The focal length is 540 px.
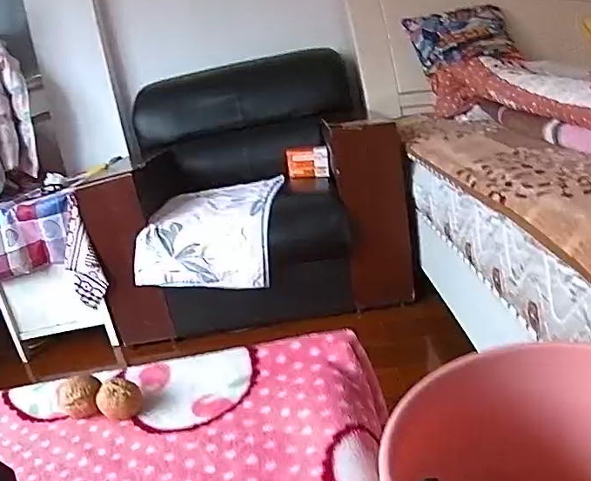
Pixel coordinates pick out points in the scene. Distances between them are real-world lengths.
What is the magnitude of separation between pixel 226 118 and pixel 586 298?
1515 millimetres

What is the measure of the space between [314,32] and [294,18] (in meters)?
0.09

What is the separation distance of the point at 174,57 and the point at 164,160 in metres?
0.55

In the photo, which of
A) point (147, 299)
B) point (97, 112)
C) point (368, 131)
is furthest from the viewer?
point (97, 112)

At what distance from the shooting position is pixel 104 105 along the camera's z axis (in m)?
1.97

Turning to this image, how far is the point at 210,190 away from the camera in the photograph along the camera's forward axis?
5.657 feet

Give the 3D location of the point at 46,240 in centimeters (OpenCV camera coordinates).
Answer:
(-73.8, -2.2, 148.7)

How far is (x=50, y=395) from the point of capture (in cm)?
42.6

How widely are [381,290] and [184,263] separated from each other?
1.840ft

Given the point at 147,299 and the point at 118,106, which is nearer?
the point at 147,299

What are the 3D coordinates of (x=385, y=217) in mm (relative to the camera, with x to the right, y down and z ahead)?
(245, -67, 1468)

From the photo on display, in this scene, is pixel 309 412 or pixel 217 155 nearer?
pixel 309 412

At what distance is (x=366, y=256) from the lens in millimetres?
1502

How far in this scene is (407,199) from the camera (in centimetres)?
153.5

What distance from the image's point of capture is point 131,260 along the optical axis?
148.9 centimetres

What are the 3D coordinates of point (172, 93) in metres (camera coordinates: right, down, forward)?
(-0.444, -0.561, 1.926)

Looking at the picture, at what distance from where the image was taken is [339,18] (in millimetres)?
1974

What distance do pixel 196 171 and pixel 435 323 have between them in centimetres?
94.7

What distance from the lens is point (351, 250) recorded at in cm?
149.2

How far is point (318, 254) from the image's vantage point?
146.5 cm

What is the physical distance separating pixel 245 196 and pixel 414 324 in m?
0.61

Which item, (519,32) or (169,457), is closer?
(169,457)

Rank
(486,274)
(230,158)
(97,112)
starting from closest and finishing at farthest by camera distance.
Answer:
(486,274) < (230,158) < (97,112)
